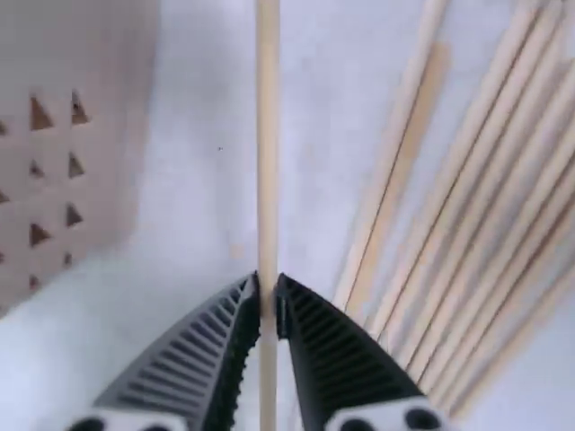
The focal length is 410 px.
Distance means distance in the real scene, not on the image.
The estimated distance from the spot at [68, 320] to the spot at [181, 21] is 146 millimeters.
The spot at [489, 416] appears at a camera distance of 185 millimeters.
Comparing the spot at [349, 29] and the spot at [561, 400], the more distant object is the spot at [561, 400].
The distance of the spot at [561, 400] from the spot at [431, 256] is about 94 millimeters.
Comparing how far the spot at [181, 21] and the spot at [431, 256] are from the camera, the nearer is the spot at [181, 21].
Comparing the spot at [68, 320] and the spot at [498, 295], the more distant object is the spot at [68, 320].
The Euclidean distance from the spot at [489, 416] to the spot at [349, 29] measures 176 millimeters.
